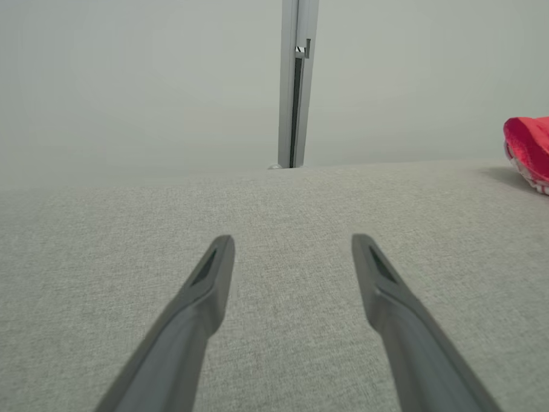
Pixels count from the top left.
pixel x=417, y=341 vs the grey post at x=297, y=81 farther: The grey post at x=297, y=81.
pixel x=77, y=32 distance from lens: 20.7 inches.
the grey post at x=297, y=81 ↔ pixel x=77, y=32 distance: 15.8 inches.
pixel x=461, y=57 depth value: 25.4 inches.
pixel x=429, y=65 depth: 25.5 inches.
